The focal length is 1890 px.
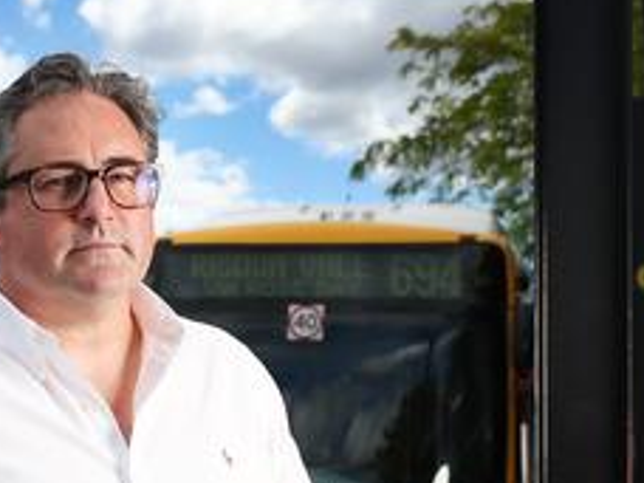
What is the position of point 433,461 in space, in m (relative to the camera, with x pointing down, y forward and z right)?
(1.30, 11.28, 0.66)

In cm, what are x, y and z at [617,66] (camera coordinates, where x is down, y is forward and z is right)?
(-33, 375, 56)

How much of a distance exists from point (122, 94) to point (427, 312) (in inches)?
361

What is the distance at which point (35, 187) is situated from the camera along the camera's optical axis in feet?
7.74

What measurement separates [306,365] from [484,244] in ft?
4.45

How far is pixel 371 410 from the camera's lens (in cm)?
1134

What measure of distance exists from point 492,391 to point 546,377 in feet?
25.4

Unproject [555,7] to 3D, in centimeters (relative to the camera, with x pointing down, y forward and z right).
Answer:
(-45, 377, 45)

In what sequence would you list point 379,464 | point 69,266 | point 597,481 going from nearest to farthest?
1. point 69,266
2. point 597,481
3. point 379,464

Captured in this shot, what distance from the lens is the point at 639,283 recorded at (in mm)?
9747

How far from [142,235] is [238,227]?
965 centimetres

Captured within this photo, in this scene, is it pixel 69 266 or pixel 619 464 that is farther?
pixel 619 464

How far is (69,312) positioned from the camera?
2.38 meters

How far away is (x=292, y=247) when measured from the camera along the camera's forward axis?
38.7ft

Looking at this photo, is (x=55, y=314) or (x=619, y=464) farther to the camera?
(x=619, y=464)

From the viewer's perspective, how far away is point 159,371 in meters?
2.39

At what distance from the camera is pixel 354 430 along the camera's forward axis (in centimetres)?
1130

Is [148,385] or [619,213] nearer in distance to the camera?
[148,385]

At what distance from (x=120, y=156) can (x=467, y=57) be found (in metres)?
21.7

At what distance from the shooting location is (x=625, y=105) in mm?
3760

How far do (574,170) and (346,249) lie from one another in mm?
8038

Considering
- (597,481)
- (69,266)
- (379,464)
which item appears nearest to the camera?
(69,266)

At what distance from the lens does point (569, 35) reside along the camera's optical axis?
377 centimetres
